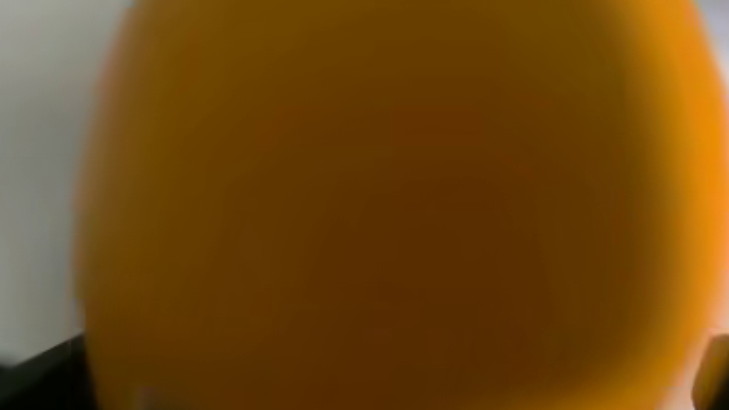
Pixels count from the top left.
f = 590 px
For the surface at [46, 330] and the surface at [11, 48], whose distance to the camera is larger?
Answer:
the surface at [11, 48]
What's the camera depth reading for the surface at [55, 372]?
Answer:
84 millimeters
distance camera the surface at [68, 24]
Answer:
189 millimeters
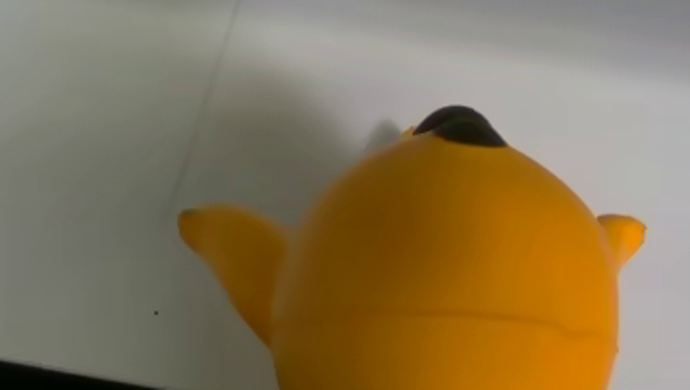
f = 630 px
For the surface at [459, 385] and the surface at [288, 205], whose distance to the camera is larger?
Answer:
the surface at [288, 205]
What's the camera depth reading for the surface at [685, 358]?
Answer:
177 millimeters
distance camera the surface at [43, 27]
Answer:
243 millimeters
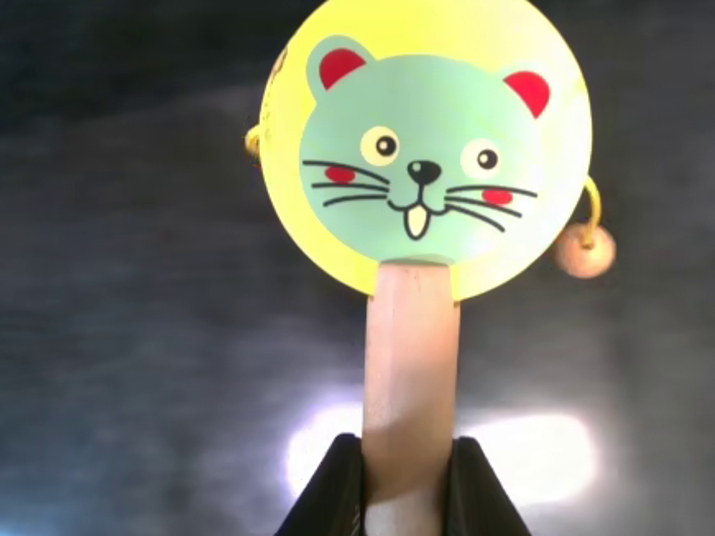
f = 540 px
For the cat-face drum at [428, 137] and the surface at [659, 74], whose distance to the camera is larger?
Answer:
the surface at [659, 74]
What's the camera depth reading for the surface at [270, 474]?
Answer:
245 millimeters
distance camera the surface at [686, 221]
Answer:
227 millimeters
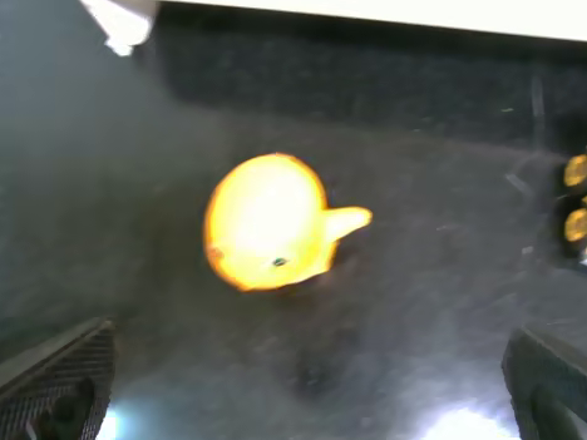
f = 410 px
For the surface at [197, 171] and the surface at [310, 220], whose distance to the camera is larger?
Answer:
the surface at [197, 171]
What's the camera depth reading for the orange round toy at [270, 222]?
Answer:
193 millimeters
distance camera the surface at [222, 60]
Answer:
396 millimeters
